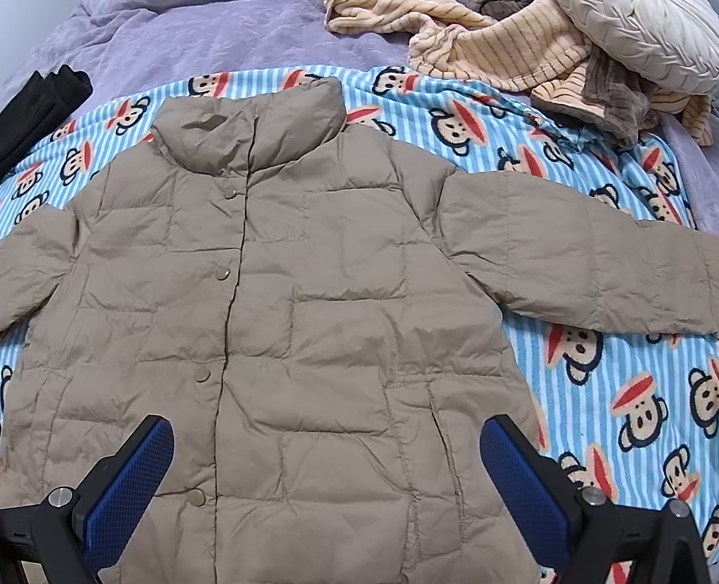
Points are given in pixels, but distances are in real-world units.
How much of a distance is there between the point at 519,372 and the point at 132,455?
0.31 m

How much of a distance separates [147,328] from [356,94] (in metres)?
0.40

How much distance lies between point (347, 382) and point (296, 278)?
11.0 cm

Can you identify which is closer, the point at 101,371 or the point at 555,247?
the point at 101,371

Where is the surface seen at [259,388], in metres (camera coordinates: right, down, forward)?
(-0.080, 0.077, 0.276)

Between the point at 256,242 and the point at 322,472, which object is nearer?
the point at 322,472

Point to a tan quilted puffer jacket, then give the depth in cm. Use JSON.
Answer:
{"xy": [276, 326], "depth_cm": 31.0}

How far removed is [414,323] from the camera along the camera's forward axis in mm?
304

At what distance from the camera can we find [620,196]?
381mm

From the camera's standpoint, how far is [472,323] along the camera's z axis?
30.5cm

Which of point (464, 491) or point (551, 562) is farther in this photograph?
point (464, 491)

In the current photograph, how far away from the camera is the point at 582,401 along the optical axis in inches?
11.82

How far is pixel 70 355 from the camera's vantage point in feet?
0.93

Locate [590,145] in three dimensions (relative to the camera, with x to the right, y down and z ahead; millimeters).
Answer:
(346, -220, 427)

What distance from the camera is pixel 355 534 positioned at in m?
0.23

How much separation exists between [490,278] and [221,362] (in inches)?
9.94

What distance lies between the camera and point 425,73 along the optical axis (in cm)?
46.3

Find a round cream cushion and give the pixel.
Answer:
(636, 24)

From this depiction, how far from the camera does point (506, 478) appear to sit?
90mm

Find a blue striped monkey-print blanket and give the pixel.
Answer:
[659, 403]
